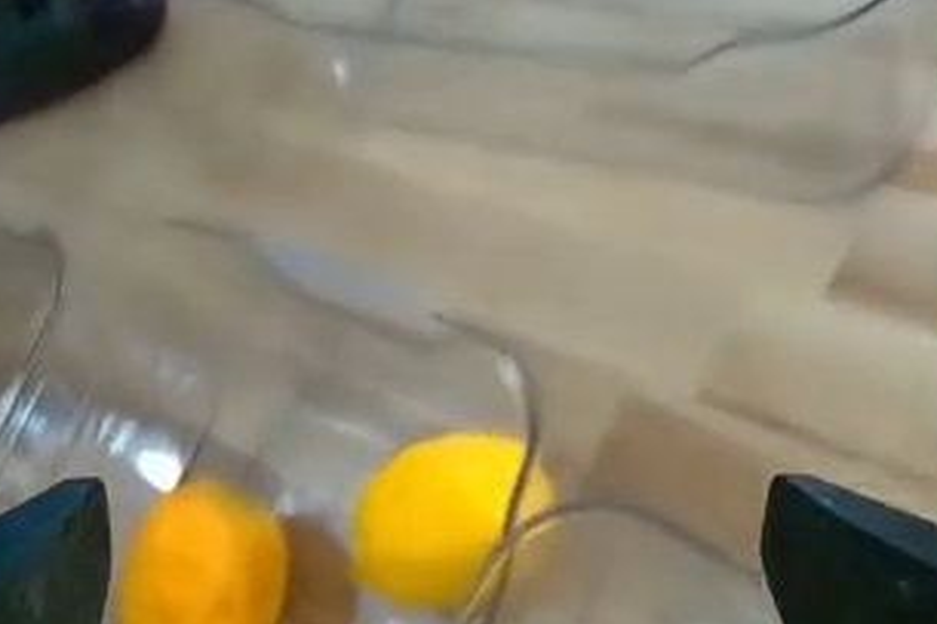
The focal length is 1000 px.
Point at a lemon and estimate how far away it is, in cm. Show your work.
Location: (437, 517)
Edge pixels: (406, 607), (455, 433)
Size in pixels = √((455 - 406)² + (607 - 433)²) = 181 px
Real size ≈ 5.8 cm
Depth = focal length · real size / size in pixels = 1000 · 5.8 / 181 = 32.0 cm
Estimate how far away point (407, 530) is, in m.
0.311
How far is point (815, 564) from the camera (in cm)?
9.8
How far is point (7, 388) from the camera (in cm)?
49.7
